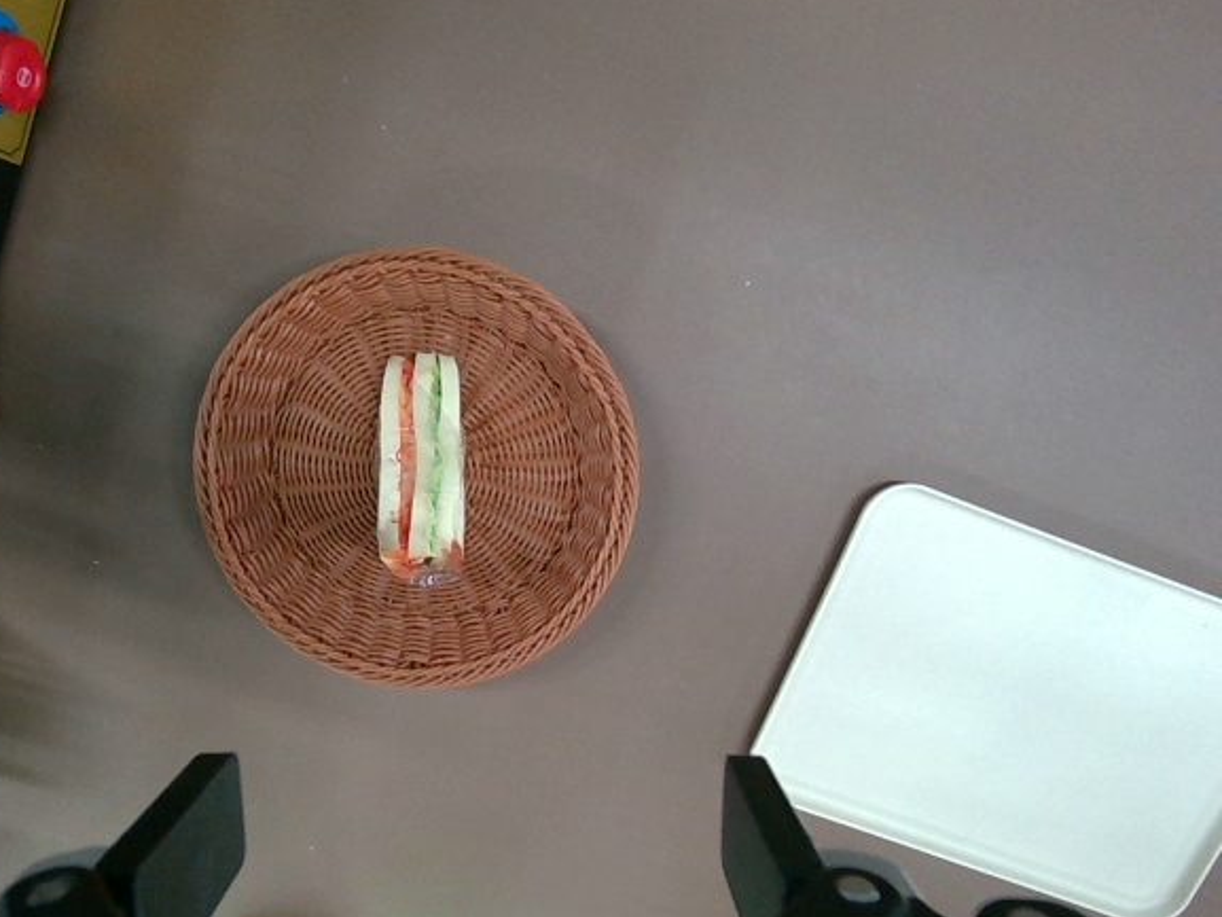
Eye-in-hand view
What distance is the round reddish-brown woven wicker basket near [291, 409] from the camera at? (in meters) It's about 0.58 m away.
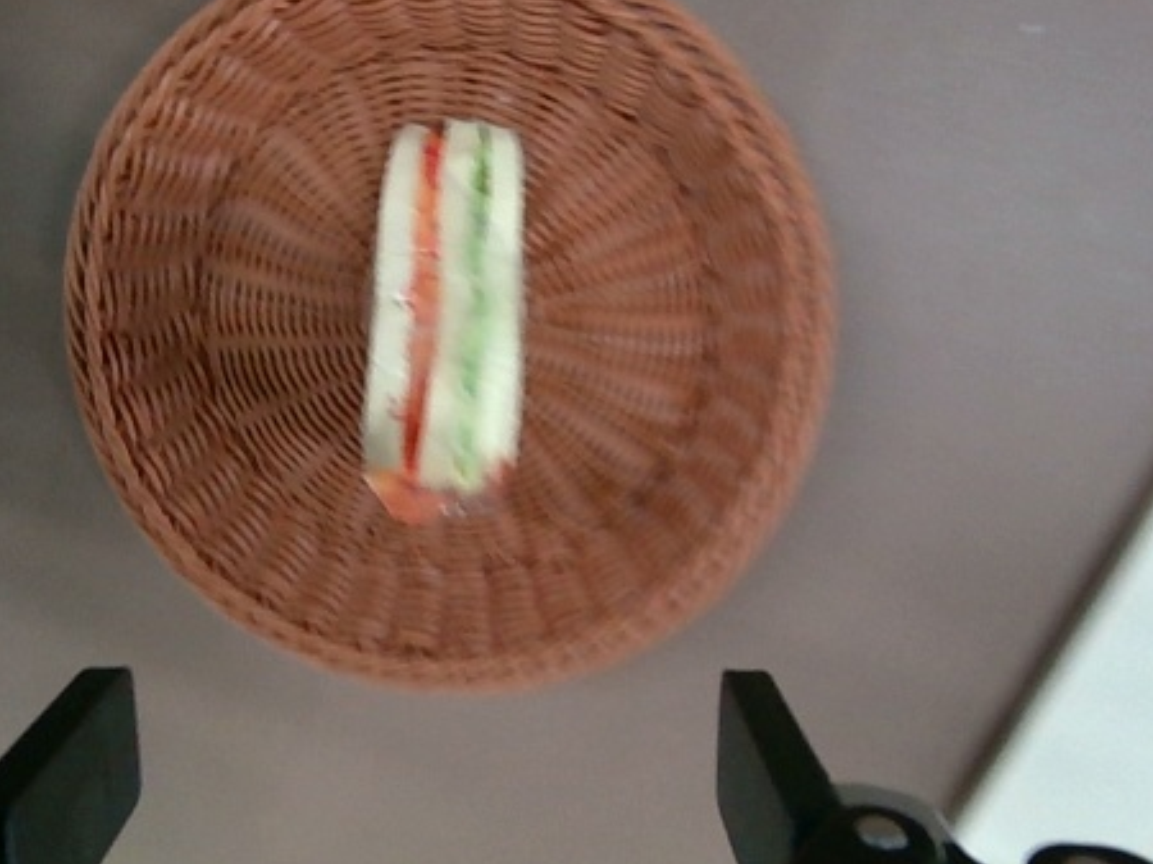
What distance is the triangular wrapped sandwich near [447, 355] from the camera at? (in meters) It's about 0.33 m away.
